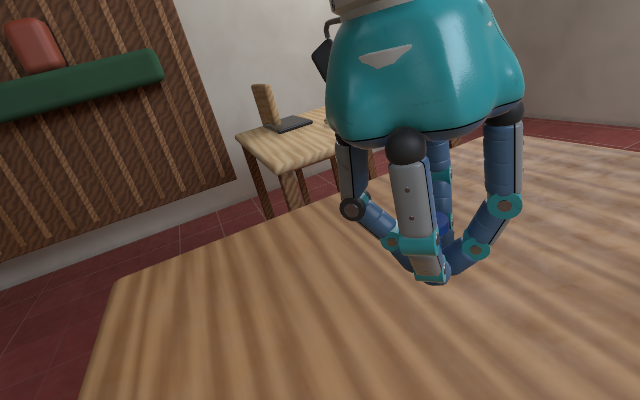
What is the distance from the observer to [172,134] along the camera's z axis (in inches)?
90.93

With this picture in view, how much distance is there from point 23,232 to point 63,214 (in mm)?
245

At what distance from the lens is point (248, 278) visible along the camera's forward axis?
53.1 cm

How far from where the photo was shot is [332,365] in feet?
1.151

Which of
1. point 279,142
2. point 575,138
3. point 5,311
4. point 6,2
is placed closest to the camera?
point 279,142

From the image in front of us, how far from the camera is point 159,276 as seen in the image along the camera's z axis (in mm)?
604

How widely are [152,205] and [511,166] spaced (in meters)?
2.543

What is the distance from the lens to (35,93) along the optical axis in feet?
5.889

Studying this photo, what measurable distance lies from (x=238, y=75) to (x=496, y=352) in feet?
9.439

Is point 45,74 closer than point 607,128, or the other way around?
point 45,74

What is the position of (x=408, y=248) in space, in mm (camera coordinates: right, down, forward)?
(38, 21, 152)

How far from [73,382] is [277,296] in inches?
65.00

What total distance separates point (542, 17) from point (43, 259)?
4.358 m

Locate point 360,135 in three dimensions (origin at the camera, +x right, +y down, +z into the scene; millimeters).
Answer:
(16, -26, 141)

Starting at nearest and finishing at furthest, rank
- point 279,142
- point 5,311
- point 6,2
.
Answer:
point 279,142
point 6,2
point 5,311

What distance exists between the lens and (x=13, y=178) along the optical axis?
6.746 ft

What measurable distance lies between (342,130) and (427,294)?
1.037ft

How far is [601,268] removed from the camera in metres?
0.380

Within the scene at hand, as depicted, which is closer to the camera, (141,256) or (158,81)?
(158,81)

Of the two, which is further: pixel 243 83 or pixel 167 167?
pixel 243 83

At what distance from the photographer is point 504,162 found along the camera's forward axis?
0.155 m

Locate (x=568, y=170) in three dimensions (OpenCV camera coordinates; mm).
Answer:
(414, -49, 592)

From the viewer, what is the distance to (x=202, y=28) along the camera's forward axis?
2.653m
